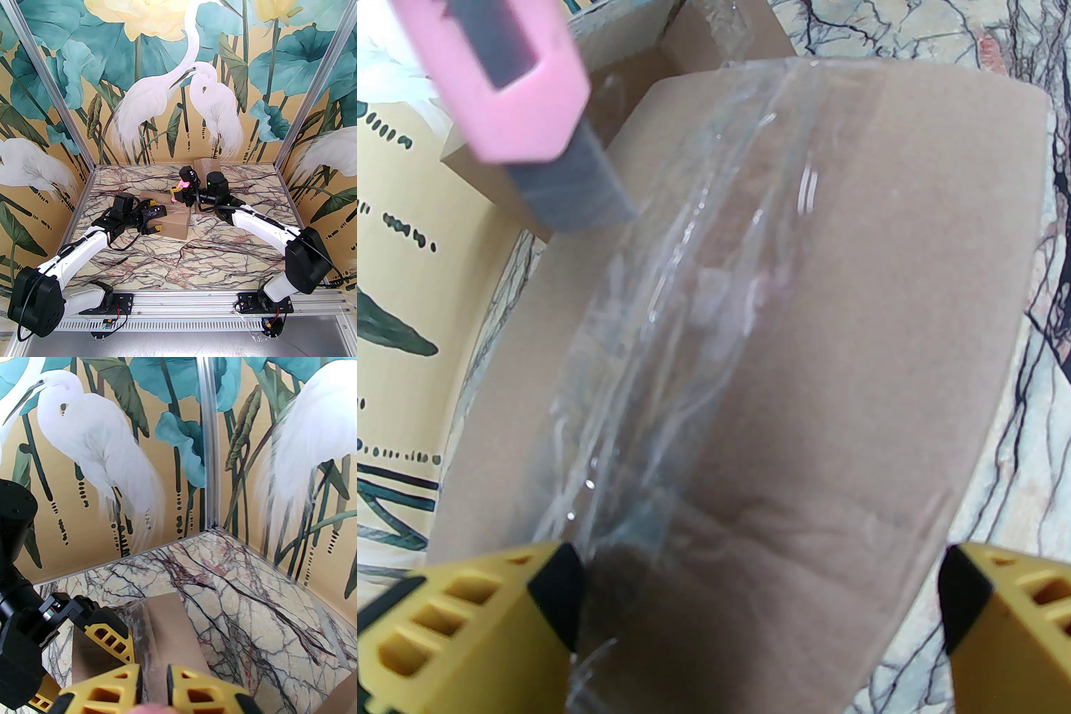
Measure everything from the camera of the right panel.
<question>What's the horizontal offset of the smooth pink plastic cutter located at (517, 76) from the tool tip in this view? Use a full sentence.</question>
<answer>The lateral offset of the smooth pink plastic cutter located at (517, 76) from the gripper fingertips is 35 millimeters left.</answer>
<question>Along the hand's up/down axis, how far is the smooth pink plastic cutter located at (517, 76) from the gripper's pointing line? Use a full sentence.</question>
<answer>To bring the jaws onto the smooth pink plastic cutter located at (517, 76) vertically in the wrist view, the gripper should travel 95 millimeters up.</answer>
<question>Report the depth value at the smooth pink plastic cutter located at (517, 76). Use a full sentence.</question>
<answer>Seen from the camera, the smooth pink plastic cutter located at (517, 76) lies at a depth of 58 millimeters.</answer>
